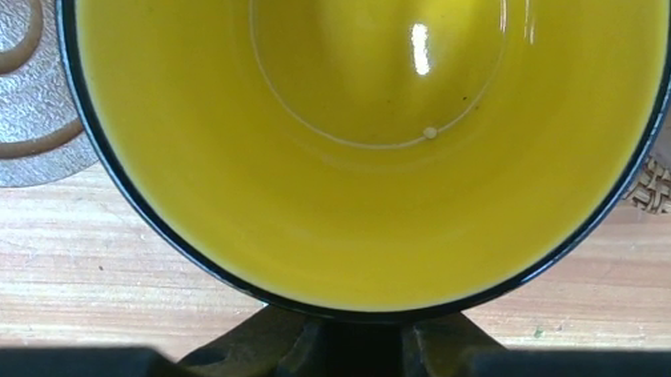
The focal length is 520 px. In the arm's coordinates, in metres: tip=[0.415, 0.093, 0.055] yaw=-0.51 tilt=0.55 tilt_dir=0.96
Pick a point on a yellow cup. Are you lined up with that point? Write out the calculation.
Yellow cup: at (374, 93)
Where the gripper would land: (370, 261)
Error right in the picture ≈ 0.002 m
Error up in the picture ≈ 0.046 m
Picture right, in the arm's axes = (cos(yaw), sin(yaw)) = (cos(-0.51), sin(-0.51)) = (0.873, -0.488)
Picture up, in the arm's axes = (-sin(yaw), cos(yaw)) = (0.488, 0.873)
Move = error right · picture right + error up · picture up = 0.002 · (0.873, -0.488) + 0.046 · (0.488, 0.873) = (0.024, 0.039) m
Goal = tip + move = (0.415, 0.093) + (0.024, 0.039) = (0.439, 0.132) m
Distance to move = √(0.024² + 0.039²) = 0.046 m
Lined up (within 0.02 m)? 0.046 ≥ 0.02, so no
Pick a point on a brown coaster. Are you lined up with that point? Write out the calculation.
Brown coaster: at (28, 140)
Where the gripper would land: (370, 261)
Error right in the picture ≈ -0.104 m
Error up in the picture ≈ 0.031 m
Picture right, in the arm's axes = (cos(yaw), sin(yaw)) = (cos(-0.51), sin(-0.51)) = (0.873, -0.488)
Picture up, in the arm's axes = (-sin(yaw), cos(yaw)) = (0.488, 0.873)
Move = error right · picture right + error up · picture up = -0.104 · (0.873, -0.488) + 0.031 · (0.488, 0.873) = (-0.076, 0.078) m
Goal = tip + move = (0.415, 0.093) + (-0.076, 0.078) = (0.339, 0.171) m
Distance to move = √((-0.076)² + 0.078²) = 0.109 m
Lined up (within 0.02 m)? 0.109 ≥ 0.02, so no
